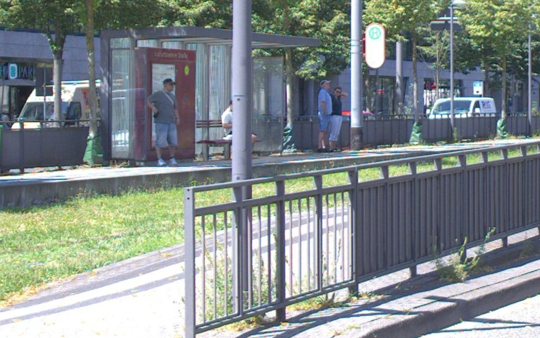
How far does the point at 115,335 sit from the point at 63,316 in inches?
57.4

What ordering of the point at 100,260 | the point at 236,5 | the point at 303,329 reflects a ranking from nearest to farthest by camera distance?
the point at 303,329 → the point at 100,260 → the point at 236,5

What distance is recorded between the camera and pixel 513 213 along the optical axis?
16.5m

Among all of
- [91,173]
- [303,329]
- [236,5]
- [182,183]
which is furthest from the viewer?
[236,5]

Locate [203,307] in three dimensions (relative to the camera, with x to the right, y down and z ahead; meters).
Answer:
(-0.51, 1.06, 14.23)

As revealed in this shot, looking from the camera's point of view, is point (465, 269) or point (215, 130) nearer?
point (465, 269)

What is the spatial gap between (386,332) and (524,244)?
15.6ft

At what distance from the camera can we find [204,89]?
126ft

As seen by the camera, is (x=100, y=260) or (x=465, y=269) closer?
(x=465, y=269)

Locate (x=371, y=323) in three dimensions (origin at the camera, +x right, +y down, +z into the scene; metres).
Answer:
(0.69, 1.04, 12.53)

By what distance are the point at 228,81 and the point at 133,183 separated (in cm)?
967

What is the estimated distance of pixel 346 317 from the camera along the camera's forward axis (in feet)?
42.3

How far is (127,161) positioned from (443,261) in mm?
22005

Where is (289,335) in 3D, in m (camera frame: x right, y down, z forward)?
(0.13, 1.07, 12.00)

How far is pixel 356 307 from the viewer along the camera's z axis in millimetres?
13506

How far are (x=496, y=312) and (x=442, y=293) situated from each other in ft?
2.59

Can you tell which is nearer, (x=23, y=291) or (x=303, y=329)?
(x=303, y=329)

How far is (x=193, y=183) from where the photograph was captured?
31627 mm

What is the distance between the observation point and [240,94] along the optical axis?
3795cm

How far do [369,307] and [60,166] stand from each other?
20.4 metres

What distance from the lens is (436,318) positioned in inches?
508

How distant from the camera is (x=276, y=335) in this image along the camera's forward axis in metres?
12.1

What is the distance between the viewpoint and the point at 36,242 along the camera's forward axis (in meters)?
21.6
